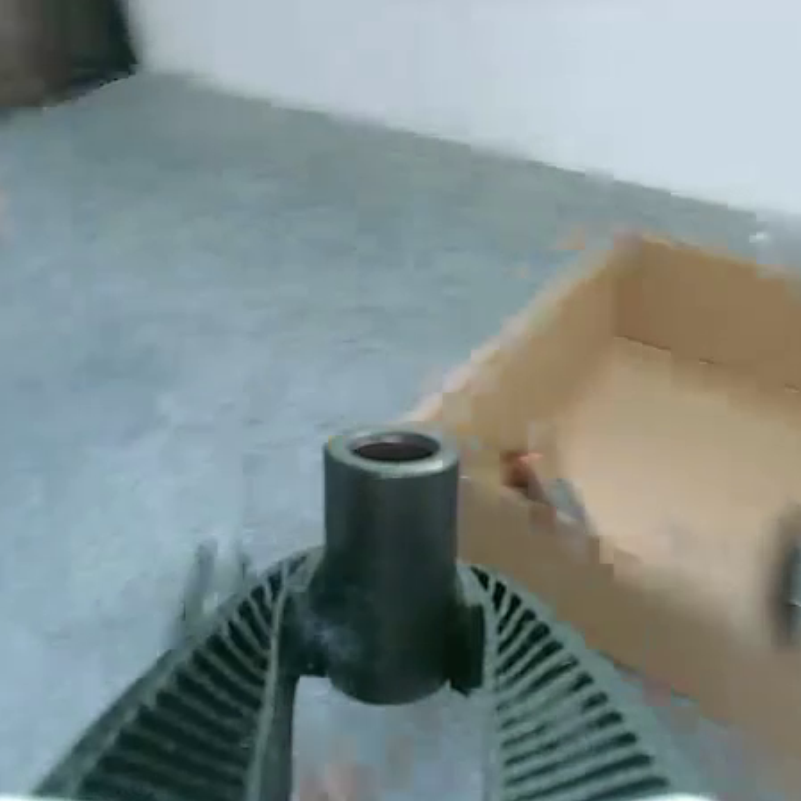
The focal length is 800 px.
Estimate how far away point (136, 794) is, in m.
0.078
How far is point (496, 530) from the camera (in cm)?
22.8
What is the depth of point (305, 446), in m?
0.319
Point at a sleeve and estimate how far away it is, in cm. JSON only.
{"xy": [389, 527], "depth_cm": 10.3}
